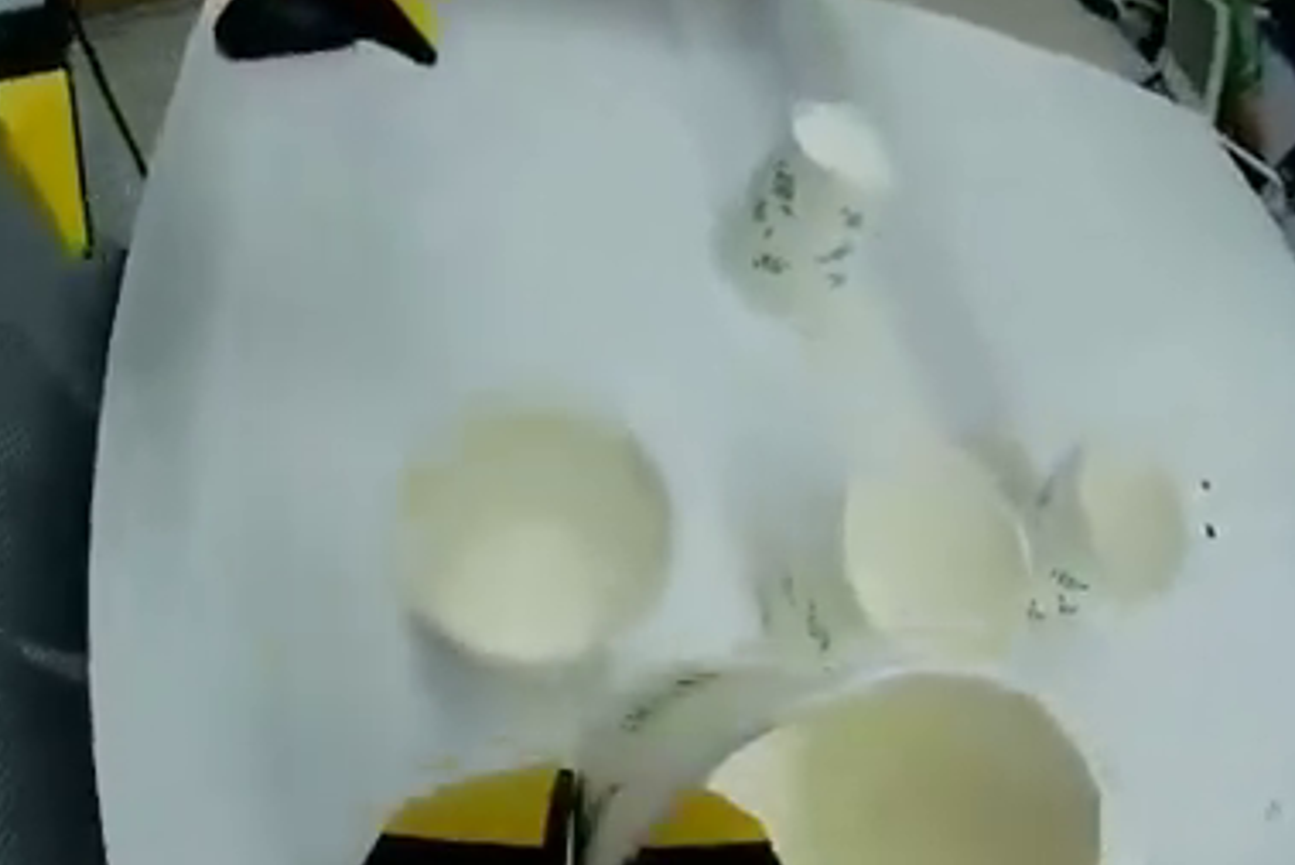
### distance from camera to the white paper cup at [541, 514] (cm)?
17.3 cm.

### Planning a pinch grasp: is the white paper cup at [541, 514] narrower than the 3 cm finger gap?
No.

